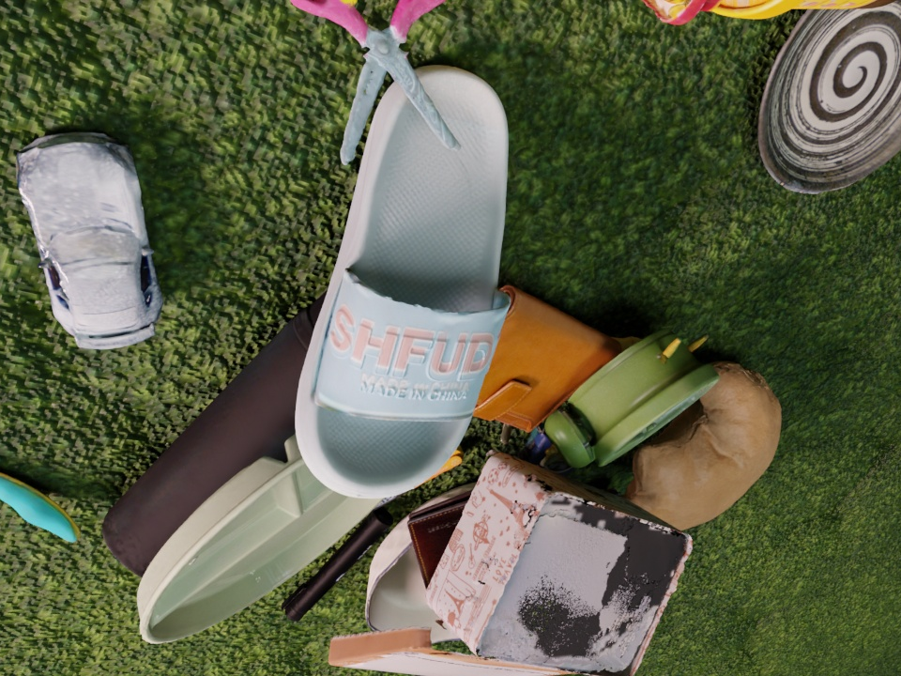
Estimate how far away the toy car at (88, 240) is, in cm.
44.9
